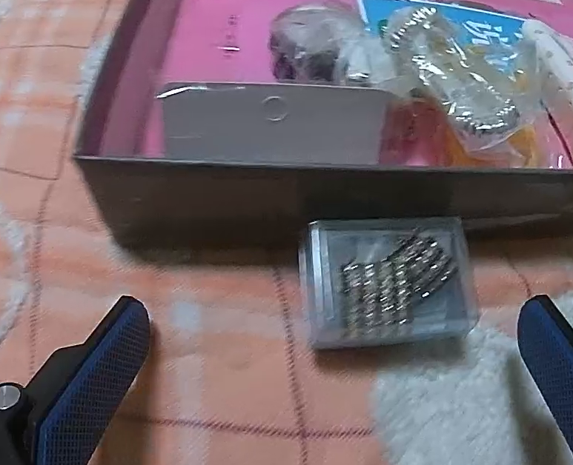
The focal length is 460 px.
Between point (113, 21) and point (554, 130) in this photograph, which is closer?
point (554, 130)

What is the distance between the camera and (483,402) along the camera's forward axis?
118 mm

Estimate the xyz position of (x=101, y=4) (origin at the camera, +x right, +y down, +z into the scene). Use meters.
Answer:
(-0.103, -0.118, 0.209)

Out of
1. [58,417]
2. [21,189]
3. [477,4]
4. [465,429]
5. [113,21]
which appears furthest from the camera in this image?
[477,4]

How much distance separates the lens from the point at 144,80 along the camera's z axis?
16.3cm

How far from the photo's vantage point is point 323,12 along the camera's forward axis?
165 millimetres

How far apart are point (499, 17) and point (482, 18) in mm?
15

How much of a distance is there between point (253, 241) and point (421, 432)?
73 millimetres

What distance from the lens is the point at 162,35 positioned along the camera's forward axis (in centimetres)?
18.4

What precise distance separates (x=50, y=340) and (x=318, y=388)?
7.7 cm

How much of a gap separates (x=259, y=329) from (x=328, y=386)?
0.081ft

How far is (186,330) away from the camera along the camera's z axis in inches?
4.91

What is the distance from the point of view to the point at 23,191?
143 mm

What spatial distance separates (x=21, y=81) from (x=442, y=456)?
0.221m

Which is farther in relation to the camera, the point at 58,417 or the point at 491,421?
the point at 491,421

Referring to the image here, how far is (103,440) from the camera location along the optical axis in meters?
0.106

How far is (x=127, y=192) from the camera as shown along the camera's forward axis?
4.52 inches

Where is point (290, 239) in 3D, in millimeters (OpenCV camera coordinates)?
(1, 2, 133)

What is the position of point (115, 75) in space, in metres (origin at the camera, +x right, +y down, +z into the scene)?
(-0.056, -0.049, 0.134)

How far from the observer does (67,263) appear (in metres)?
0.130

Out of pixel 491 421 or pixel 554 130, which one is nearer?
pixel 491 421

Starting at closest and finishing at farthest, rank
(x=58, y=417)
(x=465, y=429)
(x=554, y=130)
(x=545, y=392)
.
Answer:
(x=58, y=417) < (x=545, y=392) < (x=465, y=429) < (x=554, y=130)

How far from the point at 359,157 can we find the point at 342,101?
1.7 cm
